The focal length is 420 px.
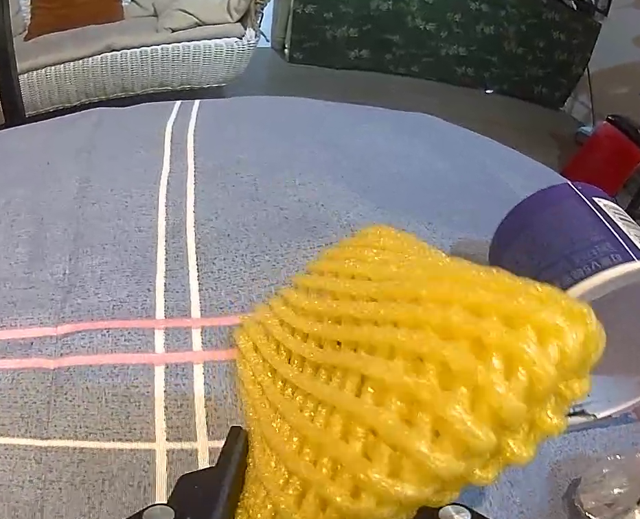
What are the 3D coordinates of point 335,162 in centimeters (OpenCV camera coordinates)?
(0.9, -5.8, 24.5)

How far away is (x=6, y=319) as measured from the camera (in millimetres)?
140

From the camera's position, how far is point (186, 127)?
25.8cm

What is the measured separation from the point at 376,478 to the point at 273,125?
0.24 metres

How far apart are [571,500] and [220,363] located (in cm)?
14.4

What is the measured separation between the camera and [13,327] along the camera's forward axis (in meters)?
0.14

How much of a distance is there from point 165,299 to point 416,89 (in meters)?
2.07

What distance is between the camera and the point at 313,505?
0.223ft

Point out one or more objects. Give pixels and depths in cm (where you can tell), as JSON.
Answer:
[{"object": "green-covered counter", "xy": [444, 15], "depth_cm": 190.1}, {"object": "white wicker swing sofa", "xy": [134, 62], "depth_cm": 98.7}, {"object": "yellow foam fruit net", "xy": [410, 378]}]

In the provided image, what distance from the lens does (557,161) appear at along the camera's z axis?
66.26 inches

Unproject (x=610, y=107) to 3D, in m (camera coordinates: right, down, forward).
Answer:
(1.826, -1.060, 2.105)

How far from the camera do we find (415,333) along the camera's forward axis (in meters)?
0.08

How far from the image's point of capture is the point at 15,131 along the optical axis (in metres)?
0.26

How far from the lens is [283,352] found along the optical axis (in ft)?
0.36

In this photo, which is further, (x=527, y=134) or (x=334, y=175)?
(x=527, y=134)

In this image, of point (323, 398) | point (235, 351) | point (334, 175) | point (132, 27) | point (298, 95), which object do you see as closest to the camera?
point (323, 398)

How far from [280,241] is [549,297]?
138 mm

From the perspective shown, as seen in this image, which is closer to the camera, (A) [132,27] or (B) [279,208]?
(B) [279,208]
